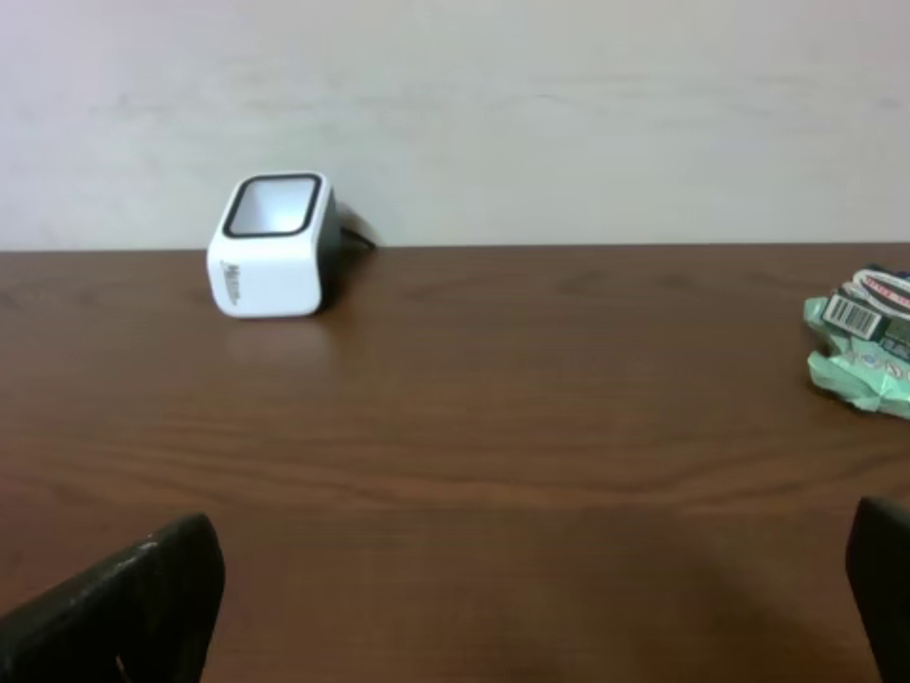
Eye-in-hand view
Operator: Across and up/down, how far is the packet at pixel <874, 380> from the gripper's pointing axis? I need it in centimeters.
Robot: 21.1 cm to the right and 10.4 cm down
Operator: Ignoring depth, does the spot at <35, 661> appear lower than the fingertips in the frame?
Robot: yes
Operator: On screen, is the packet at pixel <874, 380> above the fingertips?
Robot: yes
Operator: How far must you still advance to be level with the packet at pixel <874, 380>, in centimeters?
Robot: around 25.4 cm
